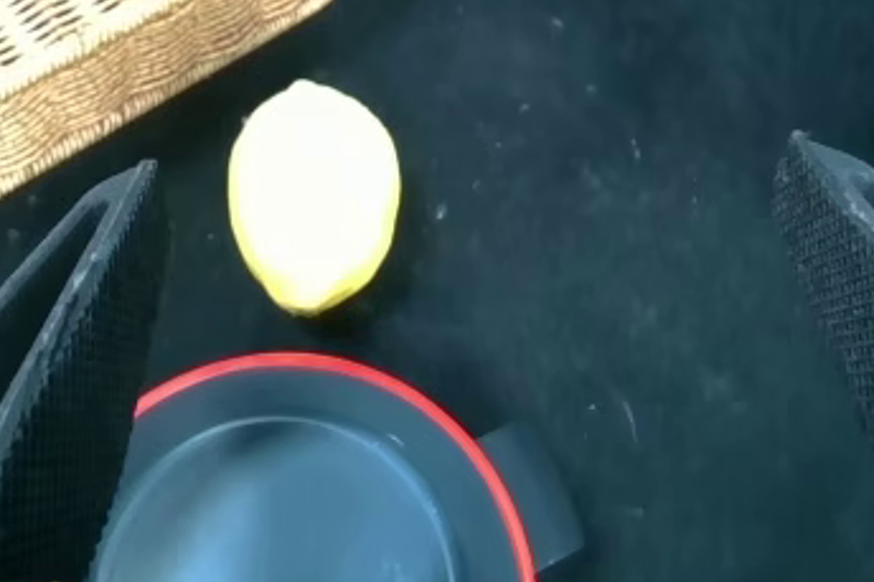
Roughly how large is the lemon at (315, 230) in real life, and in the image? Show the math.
Real size ≈ 8.2 cm
Edge pixels: (315, 85), (315, 311)
Size in pixels = 311 - 85 = 226 px
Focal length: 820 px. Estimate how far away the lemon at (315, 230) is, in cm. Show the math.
Distance = focal length * real size / size in pixels = 820 * 8.2 / 226 = 29.8 cm
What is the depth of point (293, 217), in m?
0.288
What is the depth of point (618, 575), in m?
0.304
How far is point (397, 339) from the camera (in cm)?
32.5
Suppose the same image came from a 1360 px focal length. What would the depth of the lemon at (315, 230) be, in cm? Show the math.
Distance = focal length * real size / size in pixels = 1360 * 8.2 / 226 = 49.3 cm
